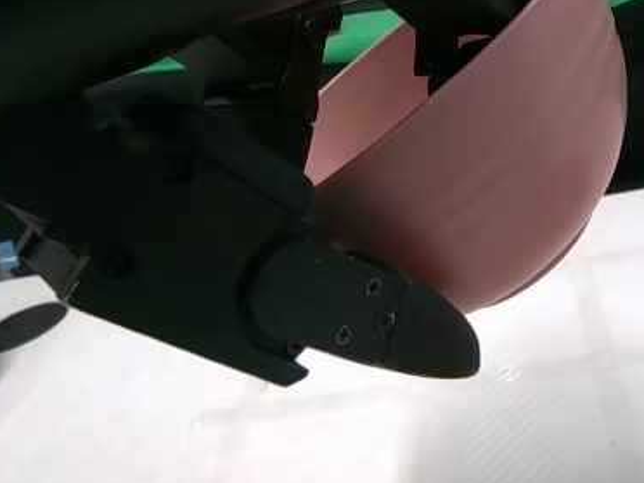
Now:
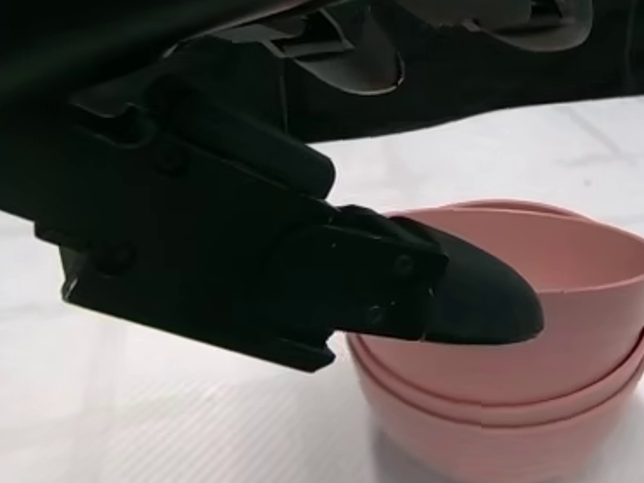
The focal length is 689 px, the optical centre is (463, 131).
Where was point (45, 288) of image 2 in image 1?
[346, 375]
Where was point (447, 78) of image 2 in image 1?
out of view
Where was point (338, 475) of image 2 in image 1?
out of view
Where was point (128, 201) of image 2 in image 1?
on the gripper
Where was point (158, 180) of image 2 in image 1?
on the gripper
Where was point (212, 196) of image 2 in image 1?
on the gripper
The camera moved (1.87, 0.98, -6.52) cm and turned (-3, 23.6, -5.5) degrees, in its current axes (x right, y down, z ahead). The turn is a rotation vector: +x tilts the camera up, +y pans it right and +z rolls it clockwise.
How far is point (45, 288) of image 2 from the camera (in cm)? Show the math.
Match in image 1: (346, 375)
Lens distortion: small
Without the rotation = (346, 375) rotated by (3, -23.6, 5.5) degrees = (-10, 346)
Shift in y = 346 - 288 = 58 px
Pixels from centre = 346 - 131 = 215 px
Depth = (focal length * move down - pixels from centre * move ahead) / shift = (689 * 0.98 - 215 * (-6.52)) / 58 = (675.22 - (-1401.8)) / 58 = 2077.02 / 58 = 35.8 cm
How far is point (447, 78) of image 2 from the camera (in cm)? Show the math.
Match in image 1: out of view, so can't triangulate
Depth: about 83.4 cm
